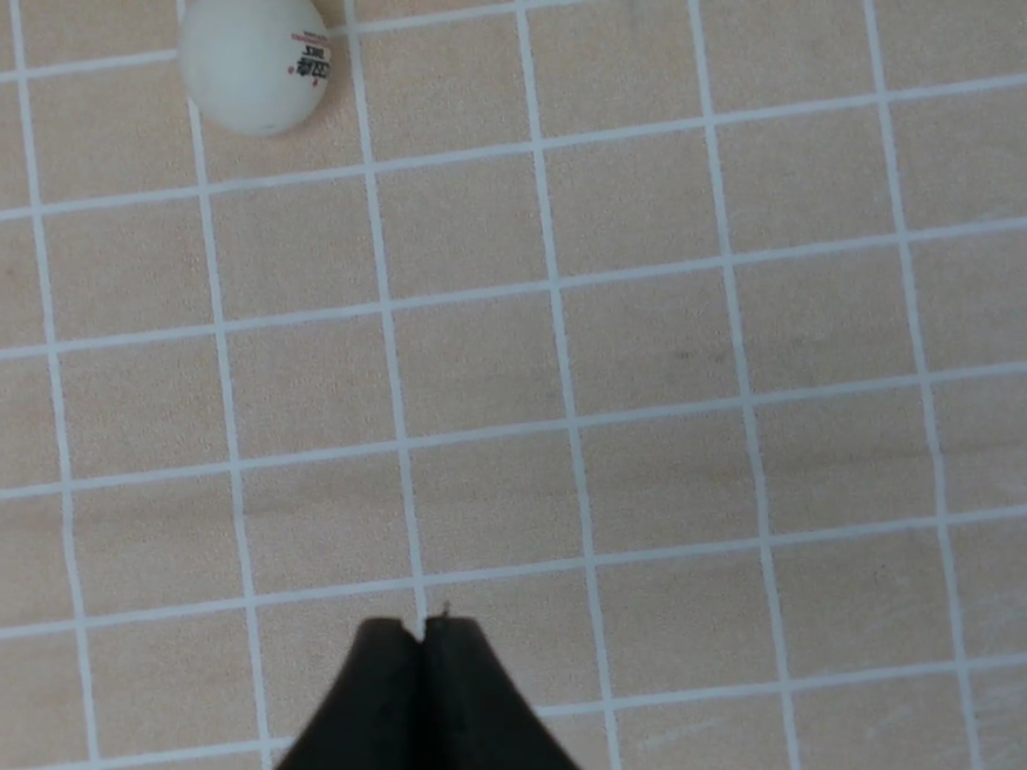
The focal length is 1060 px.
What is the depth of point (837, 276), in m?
0.295
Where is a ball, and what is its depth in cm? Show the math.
Location: (253, 42)
Endpoints: (181, 67), (330, 67)
Size in the image = 330 - 181 = 149 px
True size ≈ 3.8 cm
Distance = focal length * true size / size in the image = 1060 * 3.8 / 149 = 27.0 cm
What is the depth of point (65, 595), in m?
0.297
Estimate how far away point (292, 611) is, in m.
0.295
